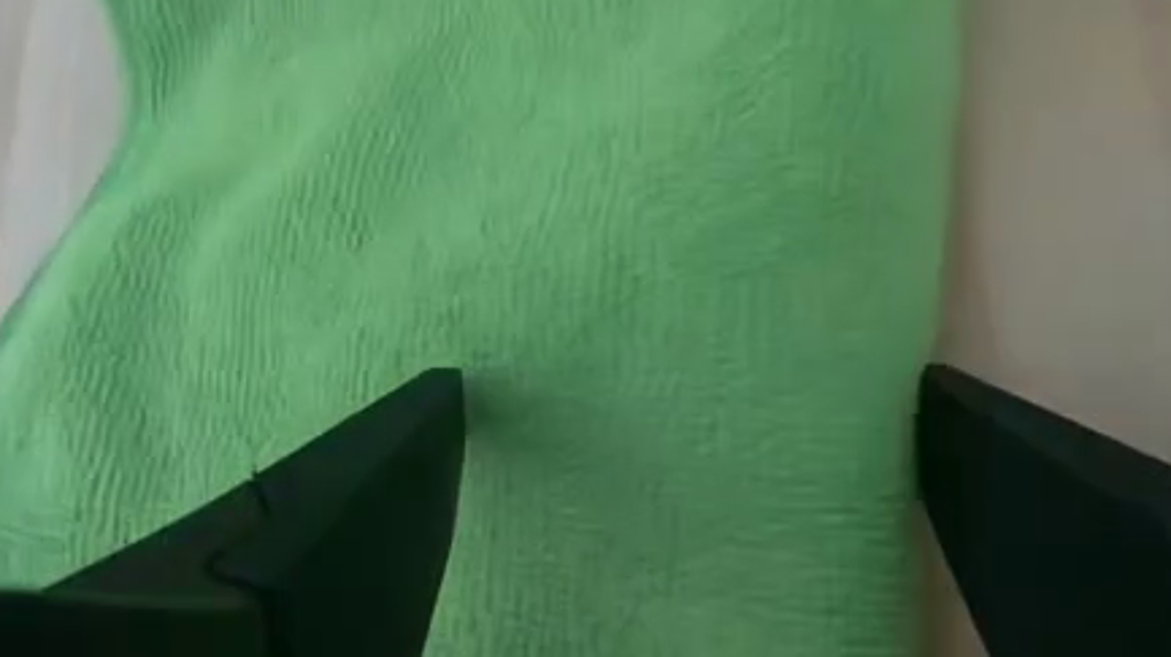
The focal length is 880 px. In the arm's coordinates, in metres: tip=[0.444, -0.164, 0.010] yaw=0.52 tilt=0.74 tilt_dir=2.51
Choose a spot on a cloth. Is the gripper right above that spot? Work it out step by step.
Cloth: at (553, 171)
Where the gripper would land: (704, 419)
Gap right in the picture ≈ -0.022 m
Gap up in the picture ≈ 0.039 m
Picture right, in the arm's axes = (cos(yaw), sin(yaw)) = (cos(0.52), sin(0.52)) = (0.868, 0.497)
Picture up, in the arm's axes = (-sin(yaw), cos(yaw)) = (-0.497, 0.868)
Move = gap right × picture right + gap up × picture up = -0.022 × (0.868, 0.497) + 0.039 × (-0.497, 0.868) = (-0.038, 0.023) m
New position = tip + move = (0.444, -0.164) + (-0.038, 0.023) = (0.406, -0.141) m
Distance to move = √((-0.038)² + 0.023²) = 0.044 m
Lined up (within 0.02 m)? 0.044 ≥ 0.02, so no
